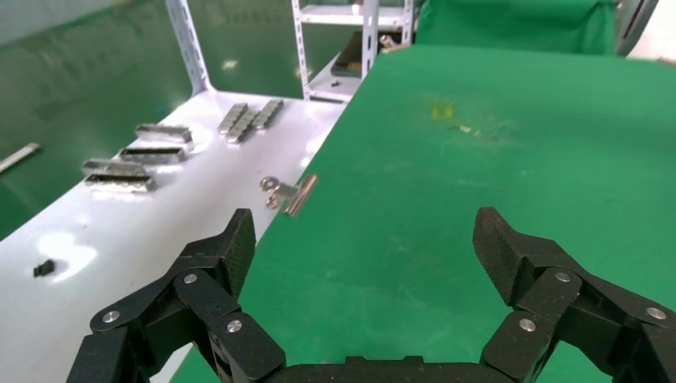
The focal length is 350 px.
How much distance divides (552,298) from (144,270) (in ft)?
1.801

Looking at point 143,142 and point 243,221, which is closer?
point 243,221

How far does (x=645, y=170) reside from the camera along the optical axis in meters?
0.446

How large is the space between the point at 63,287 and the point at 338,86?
4.644 ft

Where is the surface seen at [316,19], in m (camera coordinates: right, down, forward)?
(-0.091, -0.725, 1.420)

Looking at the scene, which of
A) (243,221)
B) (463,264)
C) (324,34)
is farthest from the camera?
(324,34)

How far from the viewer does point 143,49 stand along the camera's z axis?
3.185 metres

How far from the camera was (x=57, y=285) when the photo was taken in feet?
1.649

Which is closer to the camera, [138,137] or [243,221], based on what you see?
[243,221]

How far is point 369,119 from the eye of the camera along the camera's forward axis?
571 millimetres

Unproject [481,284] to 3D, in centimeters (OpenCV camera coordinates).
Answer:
(13.5, 8.4, 32.9)

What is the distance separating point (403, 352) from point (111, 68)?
11.715 ft

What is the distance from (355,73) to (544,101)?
1.301 m

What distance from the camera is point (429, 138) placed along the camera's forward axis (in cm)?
52.3

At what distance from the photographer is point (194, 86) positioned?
0.927m

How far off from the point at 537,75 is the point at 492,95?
0.138 meters

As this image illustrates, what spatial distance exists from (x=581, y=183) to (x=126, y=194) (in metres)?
0.735

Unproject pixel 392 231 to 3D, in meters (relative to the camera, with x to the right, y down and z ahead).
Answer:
(0.059, 0.040, 0.384)

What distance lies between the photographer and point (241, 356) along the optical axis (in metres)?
0.079

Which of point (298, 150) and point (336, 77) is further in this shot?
point (336, 77)

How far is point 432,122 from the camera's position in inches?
21.93

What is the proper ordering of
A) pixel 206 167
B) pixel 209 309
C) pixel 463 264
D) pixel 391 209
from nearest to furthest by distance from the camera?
pixel 209 309, pixel 463 264, pixel 391 209, pixel 206 167

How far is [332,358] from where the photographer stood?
283mm
